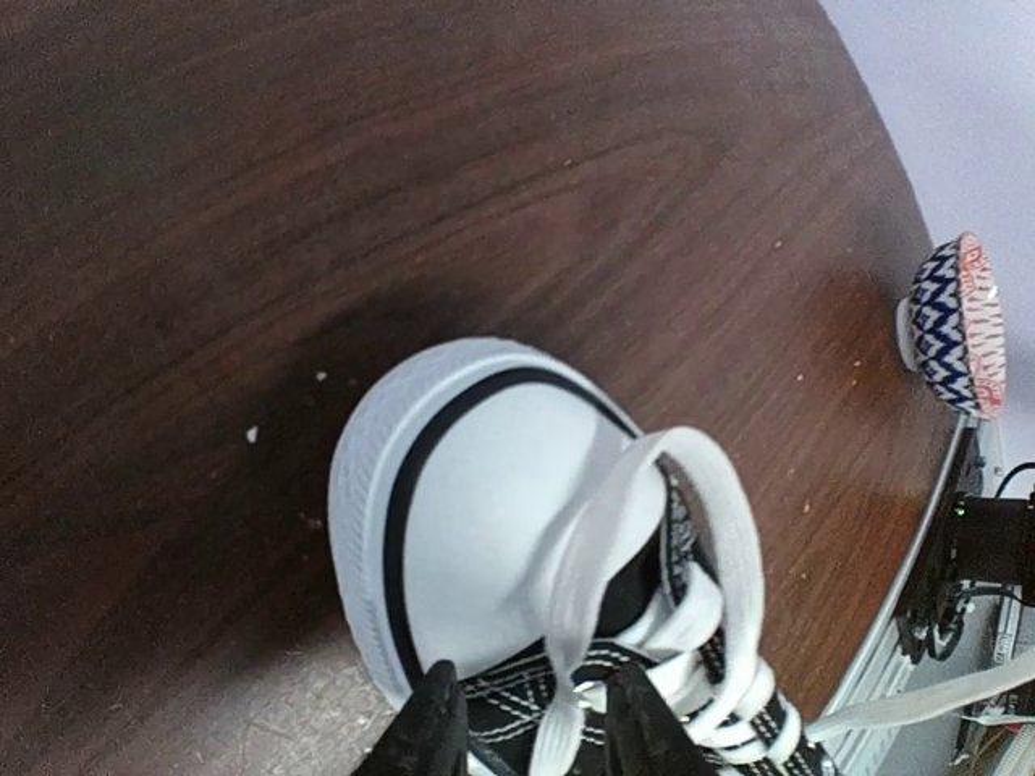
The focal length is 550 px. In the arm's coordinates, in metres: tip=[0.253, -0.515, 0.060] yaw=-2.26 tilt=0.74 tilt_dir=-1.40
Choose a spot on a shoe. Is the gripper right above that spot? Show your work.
Shoe: pixel (523, 540)
Where the gripper would land: (509, 668)
Error right in the picture ≈ 0.001 m
Error up in the picture ≈ 0.028 m
Picture right, in the arm's axes = (cos(yaw), sin(yaw)) = (cos(-2.26), sin(-2.26)) = (-0.636, -0.772)
Picture up, in the arm's axes = (-sin(yaw), cos(yaw)) = (0.772, -0.636)
Move = error right * picture right + error up * picture up = 0.001 * (-0.636, -0.772) + 0.028 * (0.772, -0.636) = (0.021, -0.019) m
Goal = tip + move = (0.253, -0.515) + (0.021, -0.019) = (0.274, -0.534) m
Distance to move = sqrt(0.021^2 + (-0.019)^2) = 0.028 m
Lined up (within 0.02 m)? 0.028 >= 0.02, so no
